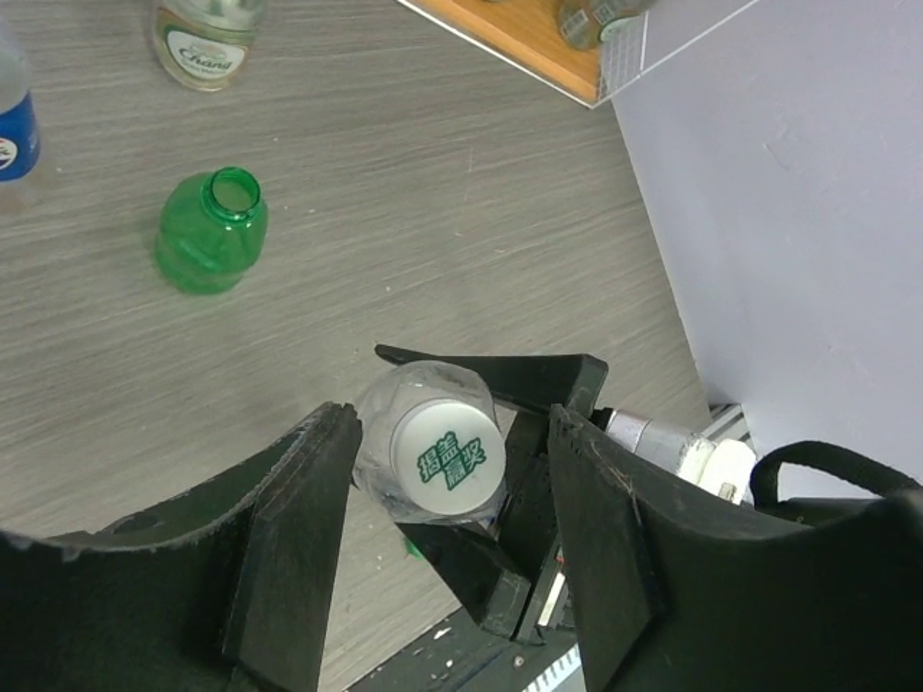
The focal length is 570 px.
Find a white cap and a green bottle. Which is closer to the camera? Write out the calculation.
White cap: at (447, 443), depth ≈ 14.8 cm
Green bottle: at (217, 212), depth ≈ 29.3 cm
Depths: 14.8 < 29.3
Answer: white cap
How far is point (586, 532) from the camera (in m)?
0.108
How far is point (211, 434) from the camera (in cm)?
41.6
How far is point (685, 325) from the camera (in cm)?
74.1
